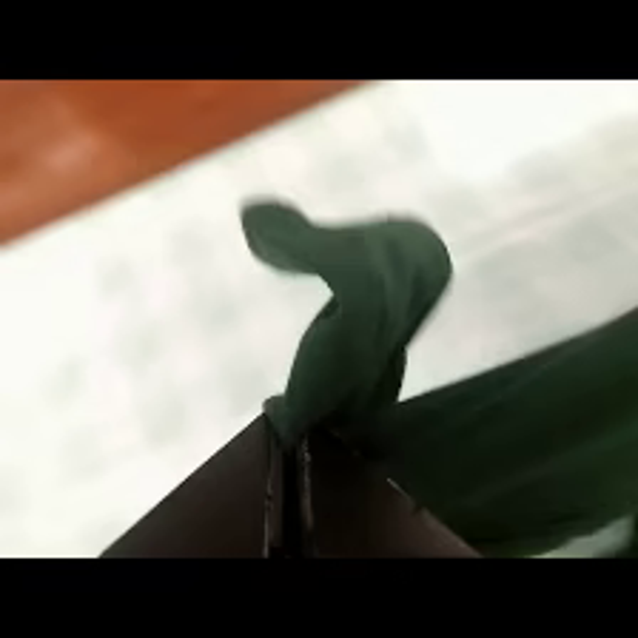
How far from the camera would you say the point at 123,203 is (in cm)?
65.0

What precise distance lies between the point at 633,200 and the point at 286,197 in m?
0.287

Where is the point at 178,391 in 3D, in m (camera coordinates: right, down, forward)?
(-0.098, 0.051, 0.565)

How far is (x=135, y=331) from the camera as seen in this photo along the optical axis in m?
0.593

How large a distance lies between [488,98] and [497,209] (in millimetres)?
116

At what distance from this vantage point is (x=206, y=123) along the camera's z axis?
2.067 feet

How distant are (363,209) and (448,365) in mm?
158

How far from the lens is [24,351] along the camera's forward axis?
23.87 inches

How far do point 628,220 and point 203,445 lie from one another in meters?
0.382

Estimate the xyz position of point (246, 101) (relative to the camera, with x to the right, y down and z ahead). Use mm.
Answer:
(-47, -210, 627)

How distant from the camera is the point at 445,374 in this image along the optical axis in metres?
0.528

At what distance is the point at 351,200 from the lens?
59.7cm

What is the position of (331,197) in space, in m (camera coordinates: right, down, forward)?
(0.030, -0.116, 0.602)

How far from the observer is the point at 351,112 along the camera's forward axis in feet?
2.090

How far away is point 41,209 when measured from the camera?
64.4cm

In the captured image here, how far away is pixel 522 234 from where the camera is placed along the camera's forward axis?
55.5cm

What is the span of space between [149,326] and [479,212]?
0.972 ft

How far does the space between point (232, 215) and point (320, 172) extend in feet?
0.290
